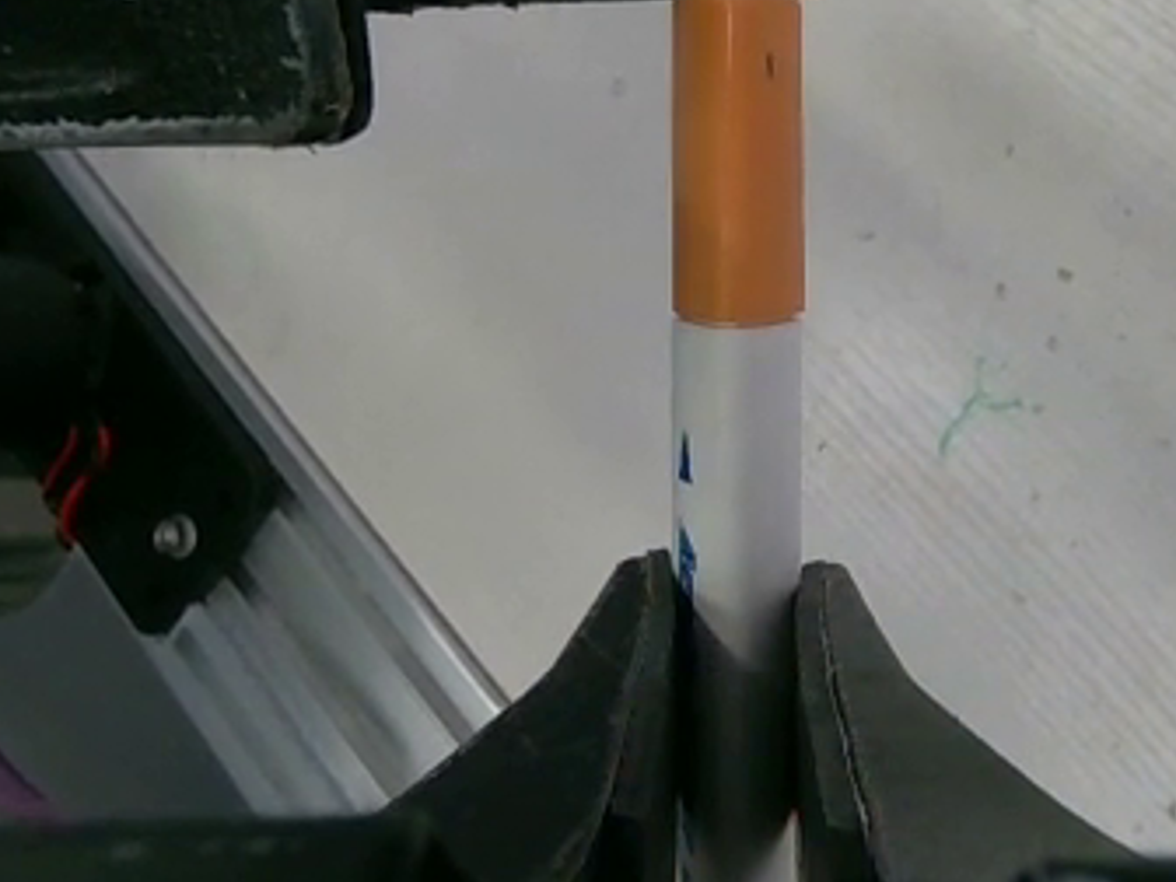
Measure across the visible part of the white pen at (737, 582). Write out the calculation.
Actual span ≈ 1.1 cm
Edge pixels: (677, 582), (796, 582)
Span in the image = 796 − 677 = 119 px
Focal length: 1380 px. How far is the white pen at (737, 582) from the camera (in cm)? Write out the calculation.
Depth = focal length × actual span / span in the image = 1380 × 1.1 / 119 = 12.8 cm
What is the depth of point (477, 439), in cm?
39.6
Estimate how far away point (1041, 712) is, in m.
0.320
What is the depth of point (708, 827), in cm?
13.0
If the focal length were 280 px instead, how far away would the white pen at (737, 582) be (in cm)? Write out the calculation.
Depth = focal length × actual span / span in the image = 280 × 1.1 / 119 = 2.6 cm
